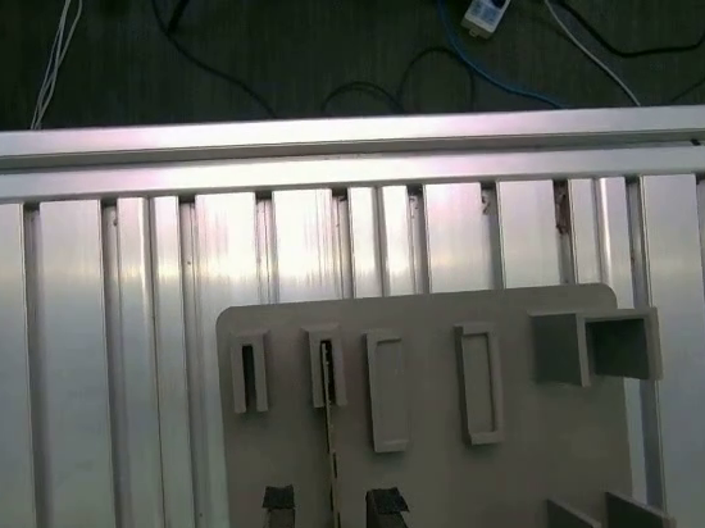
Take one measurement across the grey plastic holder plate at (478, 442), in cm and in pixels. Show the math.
Physical size ≈ 20.5 cm
Opposite edges: (227, 466), (626, 437)
Apparent size = sqrt((626 - 227)^2 + (466 - 437)^2) = 400 px
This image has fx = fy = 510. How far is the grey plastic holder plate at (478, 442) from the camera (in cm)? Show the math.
Depth = focal length * physical size / apparent size = 510 * 20.5 / 400 = 26.1 cm
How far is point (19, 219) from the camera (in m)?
0.259
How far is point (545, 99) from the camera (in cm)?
113.9
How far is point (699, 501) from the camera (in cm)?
26.6
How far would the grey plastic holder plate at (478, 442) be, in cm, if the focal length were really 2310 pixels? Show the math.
Depth = focal length * physical size / apparent size = 2310 * 20.5 / 400 = 118.4 cm
